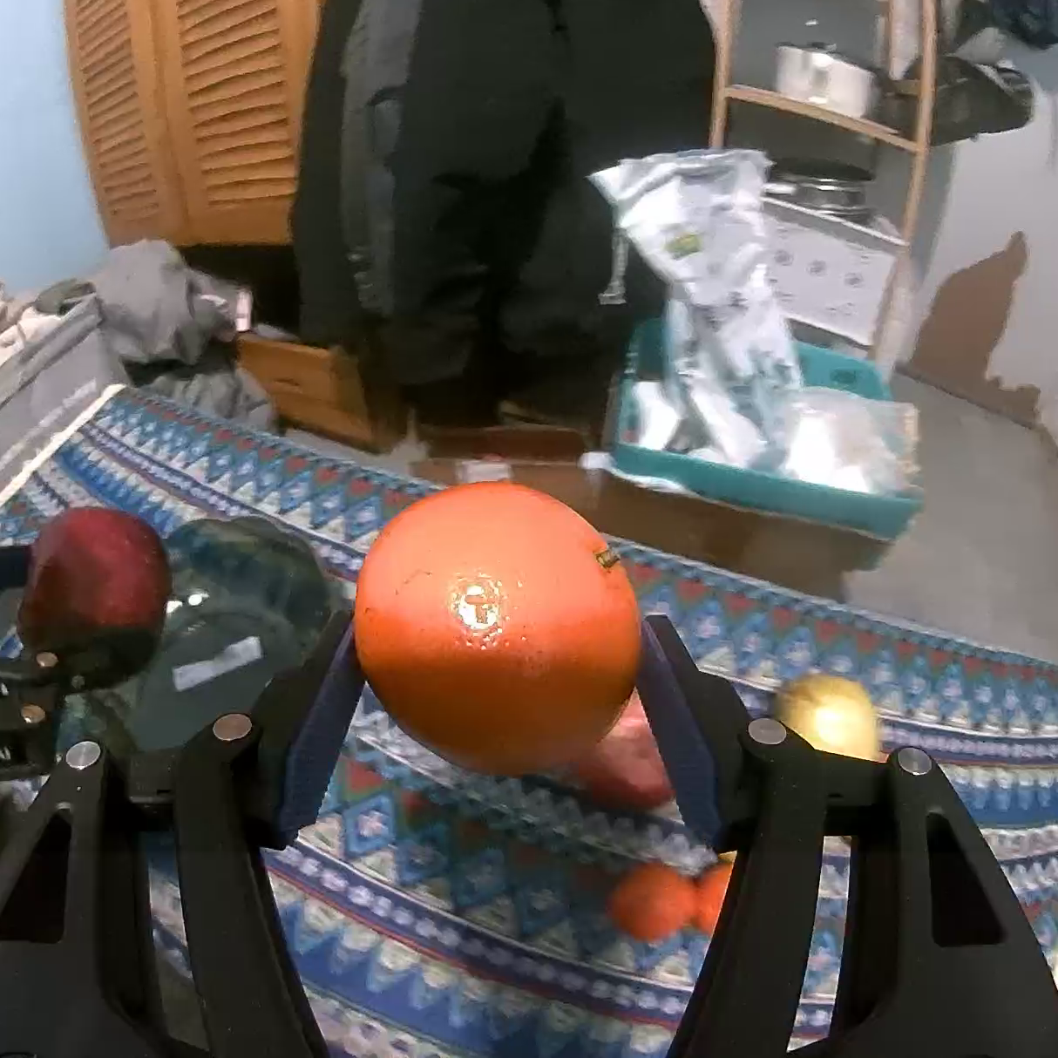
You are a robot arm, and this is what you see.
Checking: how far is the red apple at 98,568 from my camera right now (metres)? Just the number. 0.151
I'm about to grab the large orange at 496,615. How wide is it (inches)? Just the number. 2.3
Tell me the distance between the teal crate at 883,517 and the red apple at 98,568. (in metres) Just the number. 0.621
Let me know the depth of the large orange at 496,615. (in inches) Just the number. 3.9
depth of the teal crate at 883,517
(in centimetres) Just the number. 45.6
